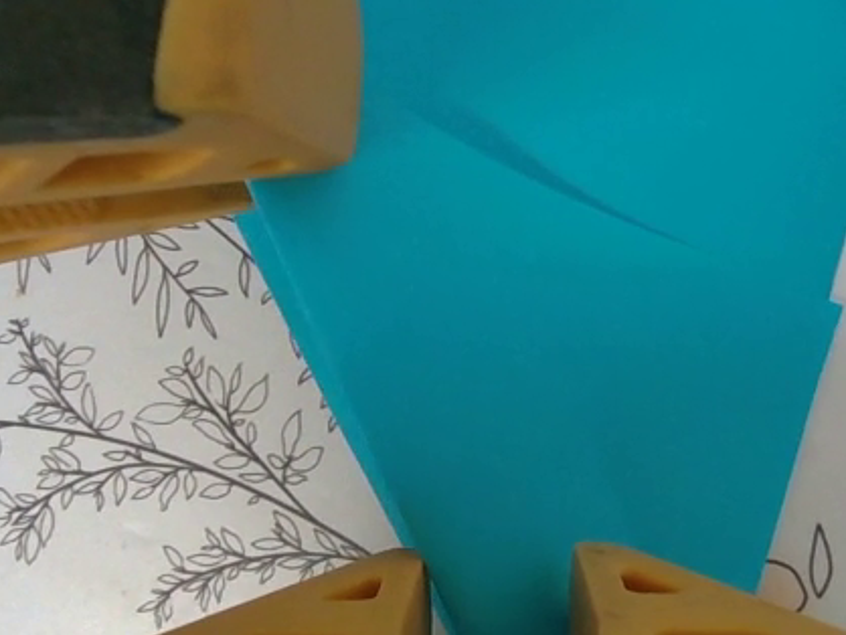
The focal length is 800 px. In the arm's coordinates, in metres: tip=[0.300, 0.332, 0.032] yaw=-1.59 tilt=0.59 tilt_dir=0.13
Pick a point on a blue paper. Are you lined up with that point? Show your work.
Blue paper: at (555, 294)
Where the gripper would land: (509, 567)
Gap right in the image ≈ 0.006 m
Gap up in the image ≈ 0.036 m
Image right, in the arm's axes = (cos(yaw), sin(yaw)) = (cos(-1.59), sin(-1.59)) = (-0.019, -1.000)
Image up, in the arm's axes = (-sin(yaw), cos(yaw)) = (1.000, -0.019)
Move = gap right × image right + gap up × image up = 0.006 × (-0.019, -1.000) + 0.036 × (1.000, -0.019) = (0.036, -0.007) m
Goal = tip + move = (0.300, 0.332) + (0.036, -0.007) = (0.336, 0.325) m
Distance to move = √(0.036² + (-0.007)²) = 0.037 m
Lined up (within 0.02 m)? 0.037 ≥ 0.02, so no
